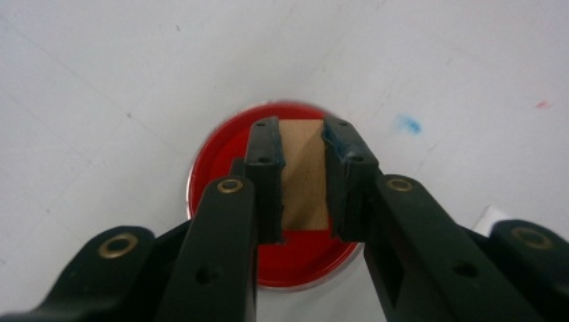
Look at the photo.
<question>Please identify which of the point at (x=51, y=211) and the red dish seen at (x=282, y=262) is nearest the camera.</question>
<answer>The red dish seen at (x=282, y=262)</answer>
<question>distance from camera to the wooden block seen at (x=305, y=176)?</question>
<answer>103 mm</answer>
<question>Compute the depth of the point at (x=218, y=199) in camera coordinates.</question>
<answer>72 mm</answer>
